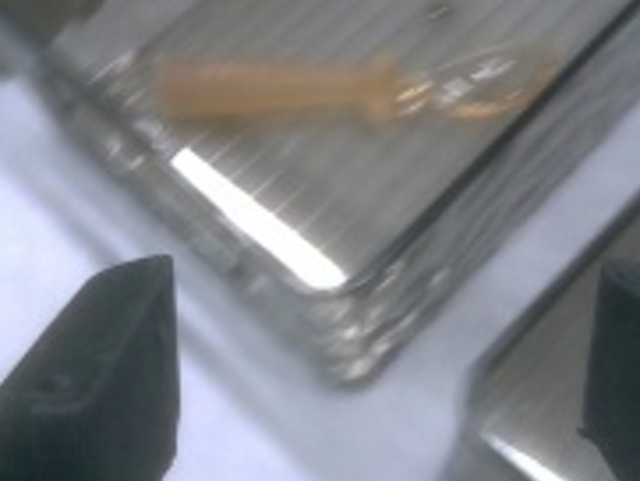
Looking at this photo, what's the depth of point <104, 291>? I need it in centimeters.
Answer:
9.1 cm, roughly.
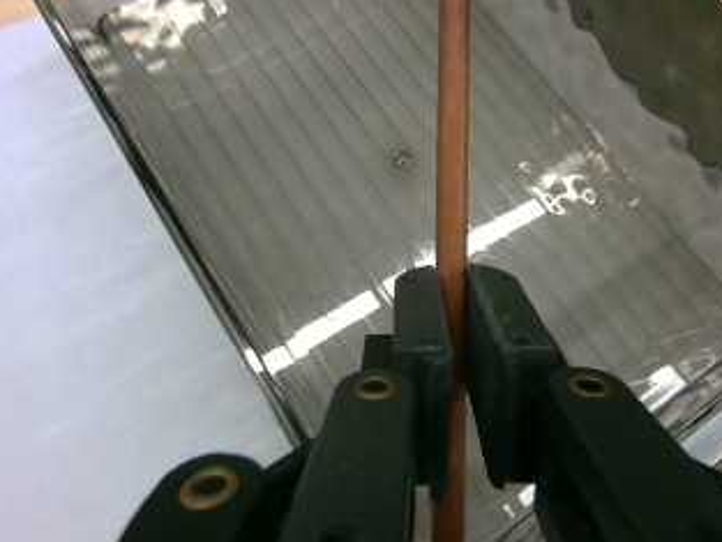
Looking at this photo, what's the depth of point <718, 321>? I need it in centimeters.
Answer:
17.2 cm, roughly.
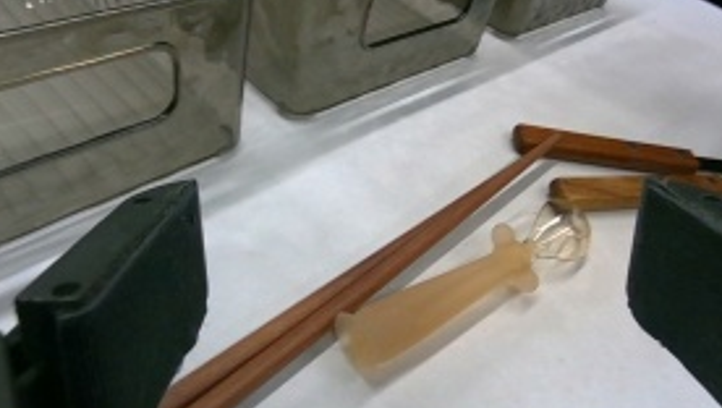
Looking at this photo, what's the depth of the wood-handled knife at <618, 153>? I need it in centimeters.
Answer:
28.7 cm, roughly.
